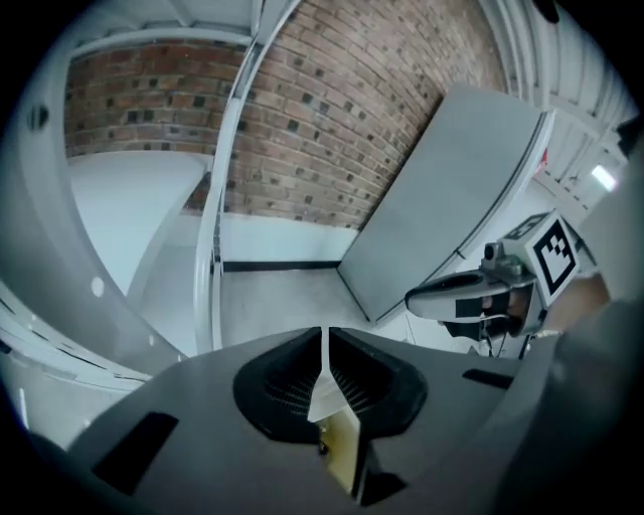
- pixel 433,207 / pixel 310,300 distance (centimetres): 82.9
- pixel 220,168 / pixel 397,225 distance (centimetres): 80.4
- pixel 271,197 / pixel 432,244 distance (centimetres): 78.8
